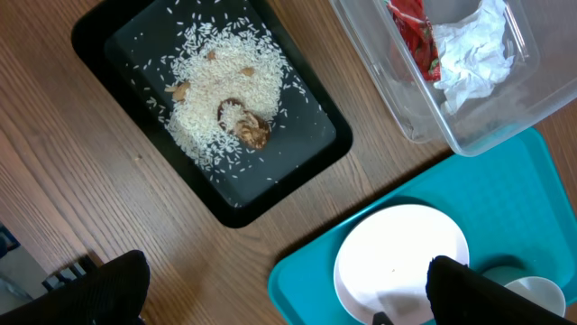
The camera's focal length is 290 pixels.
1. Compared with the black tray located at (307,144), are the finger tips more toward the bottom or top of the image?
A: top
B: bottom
B
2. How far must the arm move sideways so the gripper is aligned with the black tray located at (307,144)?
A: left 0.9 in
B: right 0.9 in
B
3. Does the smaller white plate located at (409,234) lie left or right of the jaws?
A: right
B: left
A
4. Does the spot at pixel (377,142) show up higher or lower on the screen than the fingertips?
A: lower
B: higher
B
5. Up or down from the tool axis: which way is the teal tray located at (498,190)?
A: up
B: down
B
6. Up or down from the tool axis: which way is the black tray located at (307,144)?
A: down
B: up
A
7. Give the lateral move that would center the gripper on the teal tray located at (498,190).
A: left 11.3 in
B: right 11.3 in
B
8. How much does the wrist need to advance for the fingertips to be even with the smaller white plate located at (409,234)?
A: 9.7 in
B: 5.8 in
A
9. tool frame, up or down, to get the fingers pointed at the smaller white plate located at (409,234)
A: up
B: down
B
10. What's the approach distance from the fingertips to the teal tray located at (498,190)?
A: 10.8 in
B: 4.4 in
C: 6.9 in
A
